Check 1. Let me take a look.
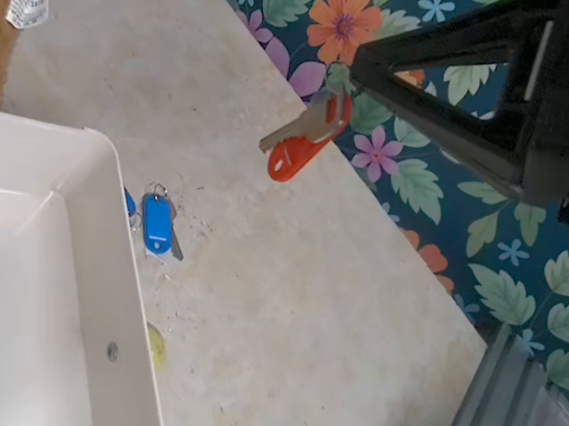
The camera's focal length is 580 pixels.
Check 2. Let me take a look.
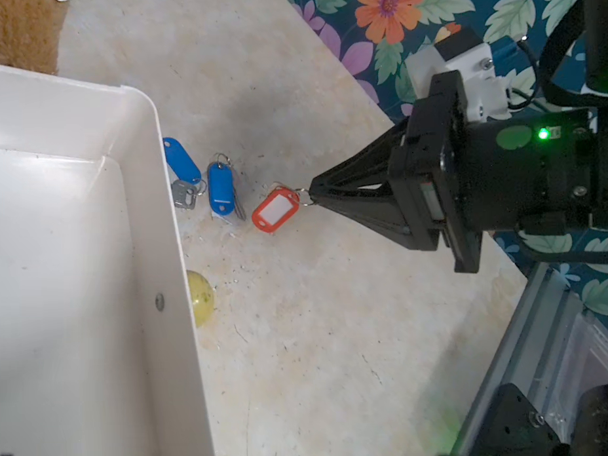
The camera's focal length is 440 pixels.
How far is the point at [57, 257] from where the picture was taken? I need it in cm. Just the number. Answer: 21
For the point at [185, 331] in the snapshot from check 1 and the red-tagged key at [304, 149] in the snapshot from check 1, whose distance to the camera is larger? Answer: point at [185, 331] in the snapshot from check 1
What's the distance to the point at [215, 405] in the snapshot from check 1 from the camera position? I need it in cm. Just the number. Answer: 41
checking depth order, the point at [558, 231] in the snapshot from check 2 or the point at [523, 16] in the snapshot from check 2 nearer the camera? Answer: point at [558, 231] in the snapshot from check 2
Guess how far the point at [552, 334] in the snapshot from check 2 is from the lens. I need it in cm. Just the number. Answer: 57
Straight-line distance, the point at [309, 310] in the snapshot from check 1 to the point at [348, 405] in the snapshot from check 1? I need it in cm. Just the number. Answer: 8
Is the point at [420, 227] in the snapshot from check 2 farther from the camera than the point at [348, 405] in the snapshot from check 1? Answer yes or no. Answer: No
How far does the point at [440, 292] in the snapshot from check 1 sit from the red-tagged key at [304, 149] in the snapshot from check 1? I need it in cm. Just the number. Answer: 47
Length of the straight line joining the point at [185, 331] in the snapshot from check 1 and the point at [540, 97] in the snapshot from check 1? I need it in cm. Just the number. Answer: 30
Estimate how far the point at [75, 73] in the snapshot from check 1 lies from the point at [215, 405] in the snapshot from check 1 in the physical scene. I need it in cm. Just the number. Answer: 28
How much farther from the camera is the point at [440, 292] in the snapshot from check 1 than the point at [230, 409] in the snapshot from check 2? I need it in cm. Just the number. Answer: 38
